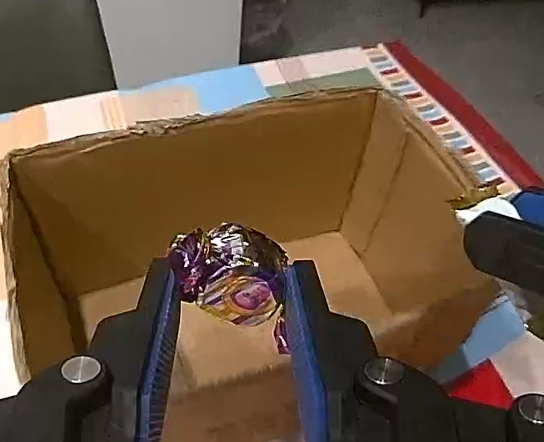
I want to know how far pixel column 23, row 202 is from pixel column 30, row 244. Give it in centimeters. 2.4cm
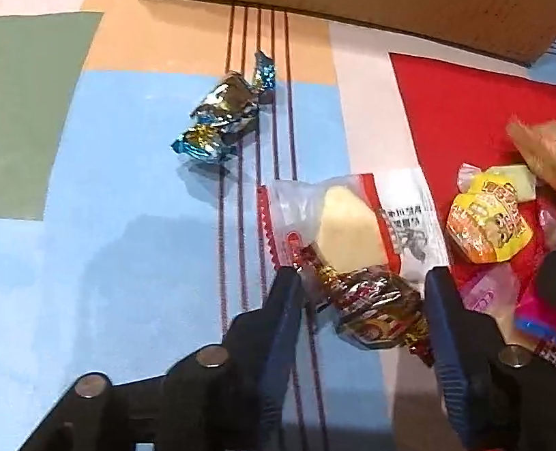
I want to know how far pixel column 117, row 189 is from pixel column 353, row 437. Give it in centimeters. 11.1cm
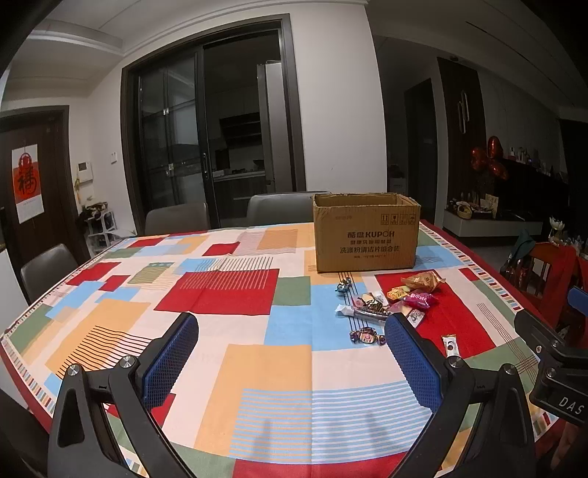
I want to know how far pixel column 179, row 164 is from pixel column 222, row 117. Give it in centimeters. 213.2cm
